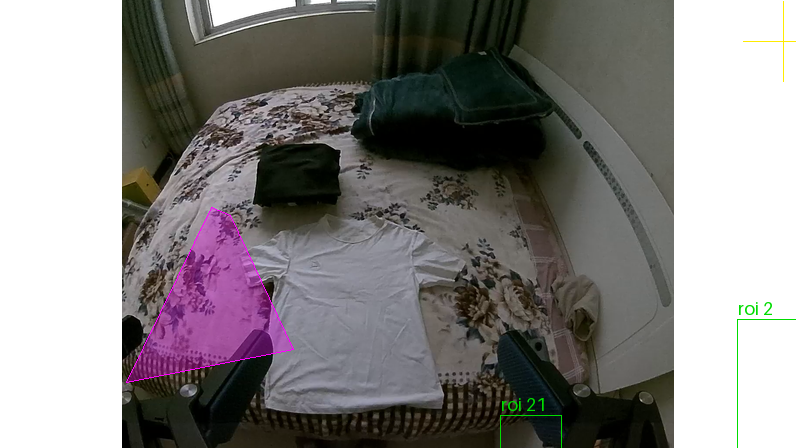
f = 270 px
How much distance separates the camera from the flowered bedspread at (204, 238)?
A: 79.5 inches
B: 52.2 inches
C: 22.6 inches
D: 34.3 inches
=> D
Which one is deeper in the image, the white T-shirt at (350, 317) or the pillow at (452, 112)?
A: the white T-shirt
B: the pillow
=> B
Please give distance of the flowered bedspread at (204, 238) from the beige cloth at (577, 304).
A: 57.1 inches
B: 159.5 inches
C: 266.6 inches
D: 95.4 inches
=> A
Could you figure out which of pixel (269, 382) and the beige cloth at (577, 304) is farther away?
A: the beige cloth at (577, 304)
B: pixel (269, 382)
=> A
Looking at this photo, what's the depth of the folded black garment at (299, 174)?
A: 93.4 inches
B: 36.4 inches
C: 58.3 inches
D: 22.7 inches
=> B
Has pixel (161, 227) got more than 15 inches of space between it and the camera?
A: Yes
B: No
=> A
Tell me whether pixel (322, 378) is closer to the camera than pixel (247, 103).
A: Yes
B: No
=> A
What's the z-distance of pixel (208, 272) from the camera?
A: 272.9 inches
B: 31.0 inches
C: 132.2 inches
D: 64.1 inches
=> B
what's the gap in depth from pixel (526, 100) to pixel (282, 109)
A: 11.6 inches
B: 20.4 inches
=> B
